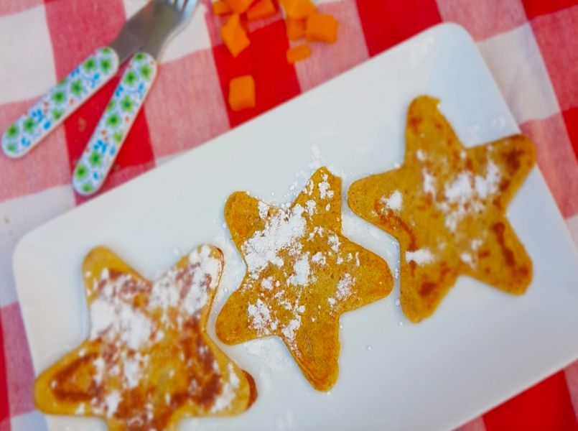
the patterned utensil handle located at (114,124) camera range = 47.0 cm
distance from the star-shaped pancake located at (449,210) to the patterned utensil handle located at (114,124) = 18.1 cm
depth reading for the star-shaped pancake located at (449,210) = 43.4 cm
